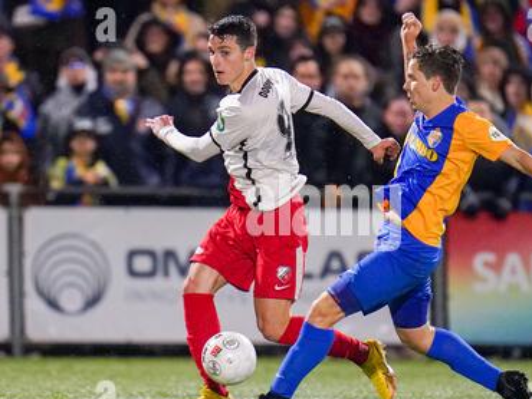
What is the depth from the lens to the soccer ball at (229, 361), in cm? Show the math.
Edge pixels: (201, 358), (257, 358)
Real span across the view ≈ 28.9 cm
Span in the image = 257 − 201 = 56 px
Focal length ≈ 1590 px
Distance from the camera = focal length × real span ÷ span in the image = 1590 × 28.9 ÷ 56 = 820.6 cm
